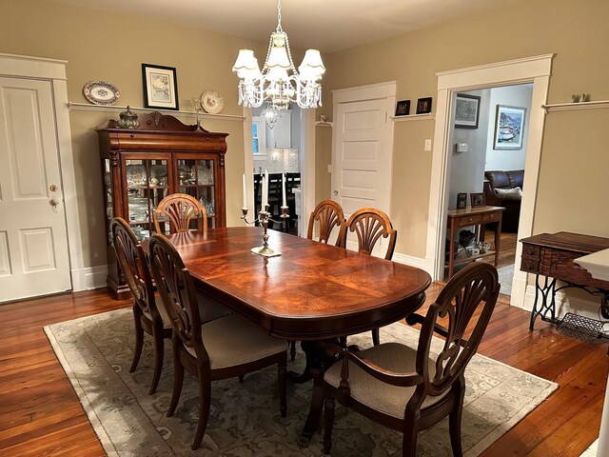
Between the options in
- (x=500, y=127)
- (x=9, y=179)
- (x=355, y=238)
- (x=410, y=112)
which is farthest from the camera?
(x=500, y=127)

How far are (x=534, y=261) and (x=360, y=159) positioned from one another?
8.10 feet

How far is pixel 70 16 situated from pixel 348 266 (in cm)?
343

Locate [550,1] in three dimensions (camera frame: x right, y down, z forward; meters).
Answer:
(1.96, -1.81, 3.32)

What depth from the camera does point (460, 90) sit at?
4043 millimetres

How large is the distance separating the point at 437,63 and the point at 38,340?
13.9 feet

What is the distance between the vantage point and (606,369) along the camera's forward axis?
2631 mm

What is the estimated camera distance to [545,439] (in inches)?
79.5

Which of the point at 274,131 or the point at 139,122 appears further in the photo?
the point at 274,131

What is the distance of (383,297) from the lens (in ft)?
5.90

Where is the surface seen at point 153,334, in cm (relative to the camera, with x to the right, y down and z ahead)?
(-82, 58, 226)

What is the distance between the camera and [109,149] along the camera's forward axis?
141 inches

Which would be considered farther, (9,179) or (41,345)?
(9,179)

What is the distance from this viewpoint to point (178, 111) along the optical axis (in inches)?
170

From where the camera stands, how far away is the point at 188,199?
3.36m

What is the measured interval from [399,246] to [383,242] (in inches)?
9.1

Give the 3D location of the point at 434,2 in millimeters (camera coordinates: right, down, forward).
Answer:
(1102, -1918, 3535)

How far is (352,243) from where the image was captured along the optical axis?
18.1 ft

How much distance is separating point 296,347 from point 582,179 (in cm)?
257

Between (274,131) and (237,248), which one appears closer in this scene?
(237,248)

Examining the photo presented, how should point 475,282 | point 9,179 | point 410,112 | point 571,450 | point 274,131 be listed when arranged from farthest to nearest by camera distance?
point 274,131 → point 410,112 → point 9,179 → point 571,450 → point 475,282

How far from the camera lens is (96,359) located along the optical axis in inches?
107

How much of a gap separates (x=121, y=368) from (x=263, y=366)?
45.3 inches
